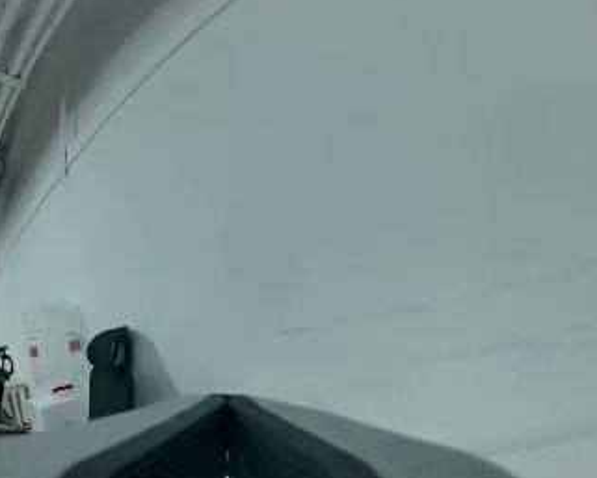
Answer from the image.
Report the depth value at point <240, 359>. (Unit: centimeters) Approximately 70.0 cm
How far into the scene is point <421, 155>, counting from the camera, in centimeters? Approximately 56.9 cm
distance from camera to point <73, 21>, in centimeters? Approximately 154.8 cm
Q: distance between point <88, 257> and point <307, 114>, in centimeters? Approximately 119.3 cm
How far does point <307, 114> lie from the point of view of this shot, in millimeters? Approximately 685 mm
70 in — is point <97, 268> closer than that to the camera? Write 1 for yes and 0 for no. 1
